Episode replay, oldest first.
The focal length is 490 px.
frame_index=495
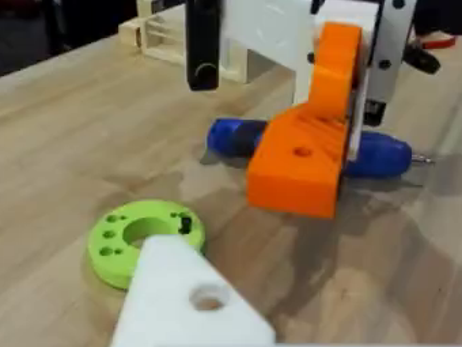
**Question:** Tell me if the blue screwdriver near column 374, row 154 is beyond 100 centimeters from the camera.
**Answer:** No.

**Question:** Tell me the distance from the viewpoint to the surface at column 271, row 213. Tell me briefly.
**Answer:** I'd say 44.6 centimeters.

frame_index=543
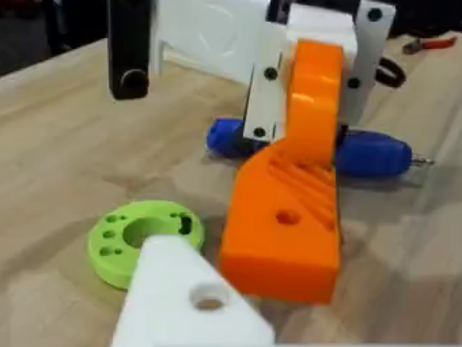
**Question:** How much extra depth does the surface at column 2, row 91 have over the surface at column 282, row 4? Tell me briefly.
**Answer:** It's 37.6 centimeters deeper.

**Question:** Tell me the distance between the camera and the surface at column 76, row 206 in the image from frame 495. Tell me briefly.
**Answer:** Depth: 45.2 centimeters.

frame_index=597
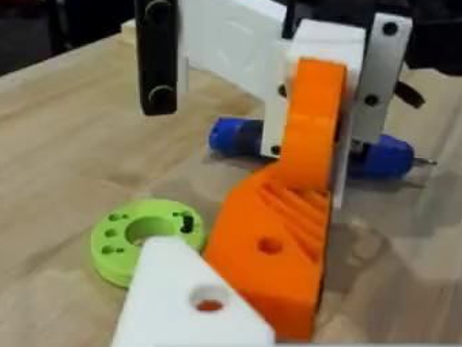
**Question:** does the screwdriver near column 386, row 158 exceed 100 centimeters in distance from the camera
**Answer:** No.

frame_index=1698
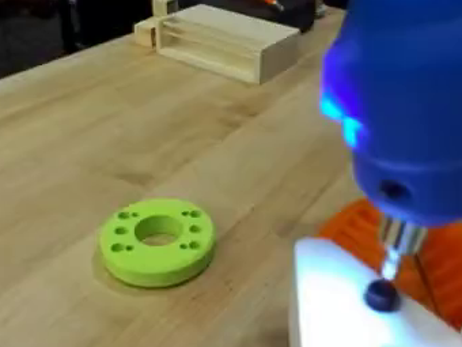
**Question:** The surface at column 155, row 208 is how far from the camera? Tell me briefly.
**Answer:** Depth: 41.8 centimeters.

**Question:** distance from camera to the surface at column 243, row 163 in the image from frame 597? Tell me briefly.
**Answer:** About 51.0 centimeters.

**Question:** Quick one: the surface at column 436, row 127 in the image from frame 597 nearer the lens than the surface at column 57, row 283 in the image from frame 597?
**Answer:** No.

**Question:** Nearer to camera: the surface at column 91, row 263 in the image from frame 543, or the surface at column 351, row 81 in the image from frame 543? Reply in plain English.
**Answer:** The surface at column 351, row 81 in the image from frame 543, by the look of it.

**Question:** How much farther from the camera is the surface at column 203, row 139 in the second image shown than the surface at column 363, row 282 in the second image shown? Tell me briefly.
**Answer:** 17.3 centimeters farther.

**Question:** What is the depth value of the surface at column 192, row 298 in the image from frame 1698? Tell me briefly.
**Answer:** Approximately 36.5 centimeters.

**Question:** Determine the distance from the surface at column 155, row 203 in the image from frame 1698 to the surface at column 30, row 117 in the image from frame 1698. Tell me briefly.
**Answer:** I get 24.4 centimeters.

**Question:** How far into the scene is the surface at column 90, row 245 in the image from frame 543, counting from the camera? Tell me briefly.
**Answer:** Depth: 38.1 centimeters.

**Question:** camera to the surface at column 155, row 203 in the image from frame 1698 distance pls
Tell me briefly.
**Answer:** 42.3 centimeters.

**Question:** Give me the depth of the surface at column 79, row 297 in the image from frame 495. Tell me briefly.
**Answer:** Looks like 36.6 centimeters.

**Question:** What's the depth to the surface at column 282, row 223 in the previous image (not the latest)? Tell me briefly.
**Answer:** 16.5 centimeters.

